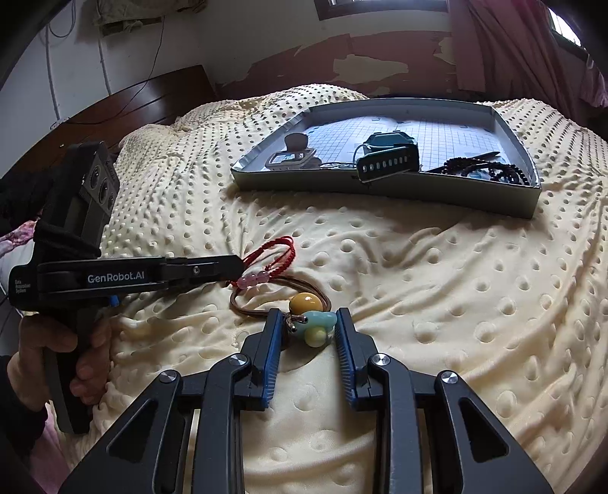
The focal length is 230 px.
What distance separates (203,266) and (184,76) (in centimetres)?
159.1

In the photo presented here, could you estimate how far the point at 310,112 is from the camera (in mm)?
394

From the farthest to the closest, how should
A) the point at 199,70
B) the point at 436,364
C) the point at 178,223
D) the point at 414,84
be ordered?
1. the point at 199,70
2. the point at 414,84
3. the point at 178,223
4. the point at 436,364

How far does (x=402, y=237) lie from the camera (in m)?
0.154

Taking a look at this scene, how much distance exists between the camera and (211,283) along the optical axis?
15.8 cm

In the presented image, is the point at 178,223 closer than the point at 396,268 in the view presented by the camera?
No

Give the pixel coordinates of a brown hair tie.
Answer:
[306, 303]

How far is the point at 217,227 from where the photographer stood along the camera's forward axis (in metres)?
0.222

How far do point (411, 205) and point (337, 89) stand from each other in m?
0.498

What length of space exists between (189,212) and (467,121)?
422 mm

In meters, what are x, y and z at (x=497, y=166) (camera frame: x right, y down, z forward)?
(0.203, -0.095, 0.171)

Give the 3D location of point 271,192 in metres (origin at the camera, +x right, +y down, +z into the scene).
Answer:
(-0.038, -0.073, 0.256)

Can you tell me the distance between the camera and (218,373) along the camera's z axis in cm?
6.9

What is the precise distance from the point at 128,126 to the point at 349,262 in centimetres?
136.8

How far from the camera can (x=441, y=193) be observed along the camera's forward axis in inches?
6.42

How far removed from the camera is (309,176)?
0.218m

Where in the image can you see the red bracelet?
[273, 247]

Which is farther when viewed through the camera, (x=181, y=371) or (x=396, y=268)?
(x=396, y=268)

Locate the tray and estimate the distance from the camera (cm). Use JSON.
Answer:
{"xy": [380, 190], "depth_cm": 19.2}

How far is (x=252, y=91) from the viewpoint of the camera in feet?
3.857
